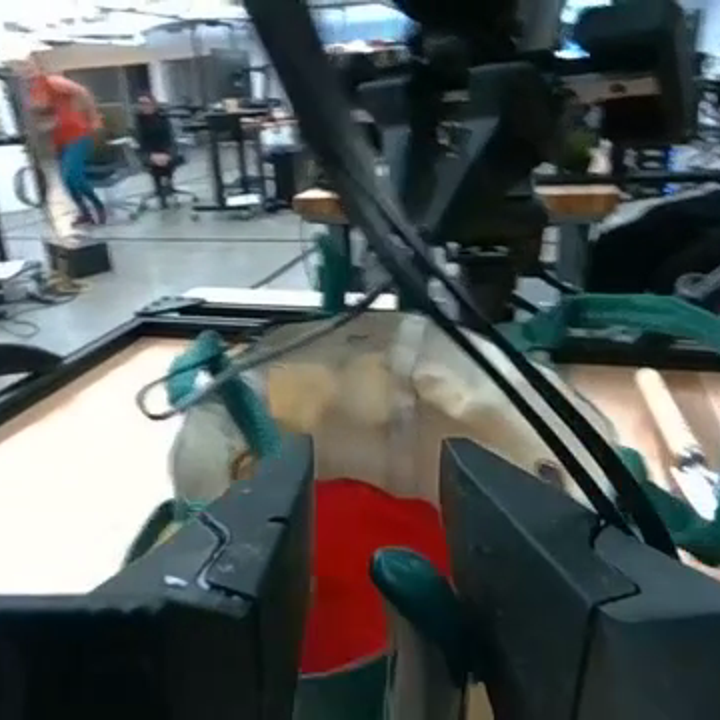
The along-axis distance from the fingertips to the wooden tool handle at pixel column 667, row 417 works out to 29.1 centimetres.
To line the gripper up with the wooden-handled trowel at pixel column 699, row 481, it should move 20.7 centimetres right and 13.4 centimetres down.
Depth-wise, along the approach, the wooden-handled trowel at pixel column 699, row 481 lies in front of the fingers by 23.1 centimetres.
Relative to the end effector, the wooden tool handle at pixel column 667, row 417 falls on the right.
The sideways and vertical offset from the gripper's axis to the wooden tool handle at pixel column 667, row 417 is 21.5 centimetres right and 12.1 centimetres down.
